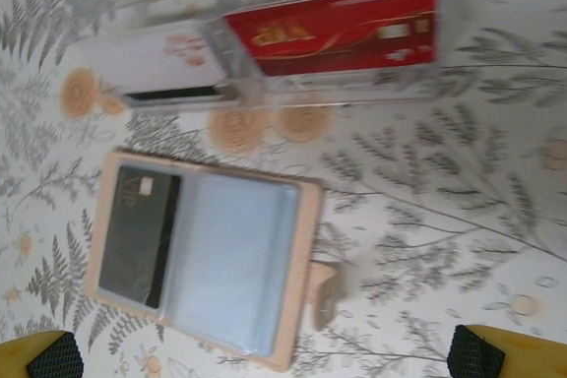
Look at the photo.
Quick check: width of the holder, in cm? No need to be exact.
10 cm, roughly.
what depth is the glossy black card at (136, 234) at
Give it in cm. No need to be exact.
Maybe 25 cm.
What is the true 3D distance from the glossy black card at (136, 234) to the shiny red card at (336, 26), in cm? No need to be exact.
Close to 17 cm.
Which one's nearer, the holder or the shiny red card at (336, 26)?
The shiny red card, it seems.
